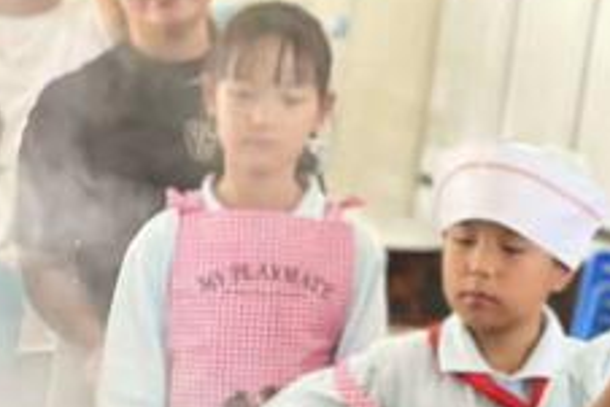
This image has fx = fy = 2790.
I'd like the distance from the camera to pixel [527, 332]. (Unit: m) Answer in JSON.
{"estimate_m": 3.222}
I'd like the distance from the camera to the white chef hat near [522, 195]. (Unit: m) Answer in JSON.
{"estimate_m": 3.217}
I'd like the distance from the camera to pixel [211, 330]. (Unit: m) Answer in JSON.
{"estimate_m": 3.424}
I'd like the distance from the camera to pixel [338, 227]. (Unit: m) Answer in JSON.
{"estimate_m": 3.519}
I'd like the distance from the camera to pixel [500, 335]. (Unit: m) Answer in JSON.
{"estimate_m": 3.217}
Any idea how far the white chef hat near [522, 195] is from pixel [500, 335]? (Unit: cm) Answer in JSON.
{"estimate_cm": 16.3}
